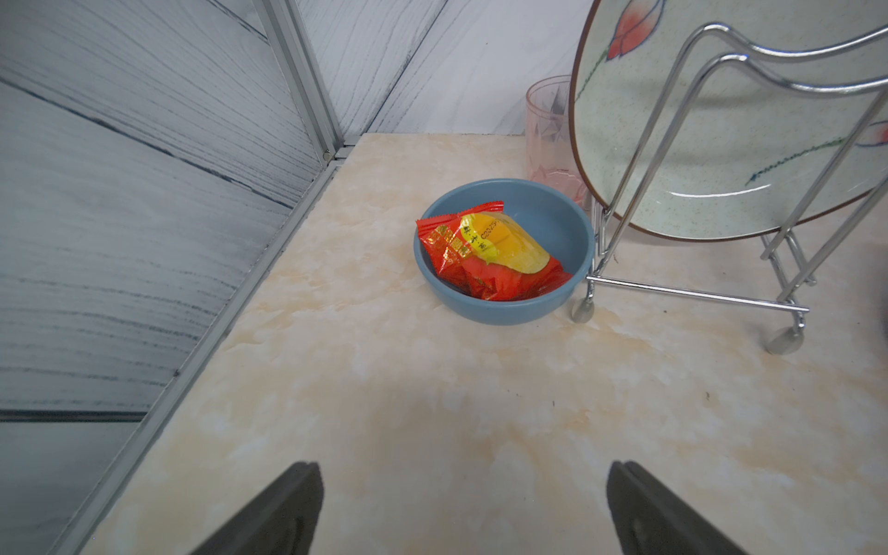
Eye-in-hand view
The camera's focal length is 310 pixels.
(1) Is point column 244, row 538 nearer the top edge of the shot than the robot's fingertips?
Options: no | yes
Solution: no
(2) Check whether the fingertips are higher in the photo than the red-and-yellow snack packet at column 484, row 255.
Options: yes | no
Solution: no
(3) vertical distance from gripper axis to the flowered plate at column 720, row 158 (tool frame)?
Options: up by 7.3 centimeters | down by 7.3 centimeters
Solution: up by 7.3 centimeters
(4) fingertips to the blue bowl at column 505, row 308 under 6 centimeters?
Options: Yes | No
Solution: No
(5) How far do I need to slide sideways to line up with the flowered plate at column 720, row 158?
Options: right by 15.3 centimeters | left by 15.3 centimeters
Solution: right by 15.3 centimeters
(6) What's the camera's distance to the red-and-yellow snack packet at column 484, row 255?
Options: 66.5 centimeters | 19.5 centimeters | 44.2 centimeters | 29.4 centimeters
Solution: 19.5 centimeters
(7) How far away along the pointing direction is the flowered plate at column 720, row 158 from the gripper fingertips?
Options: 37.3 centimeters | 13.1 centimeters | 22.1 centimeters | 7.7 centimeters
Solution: 13.1 centimeters
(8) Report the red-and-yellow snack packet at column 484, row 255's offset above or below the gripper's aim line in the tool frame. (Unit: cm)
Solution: up by 2.0 centimeters
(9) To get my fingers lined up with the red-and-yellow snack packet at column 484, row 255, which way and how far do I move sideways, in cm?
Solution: right by 1.9 centimeters
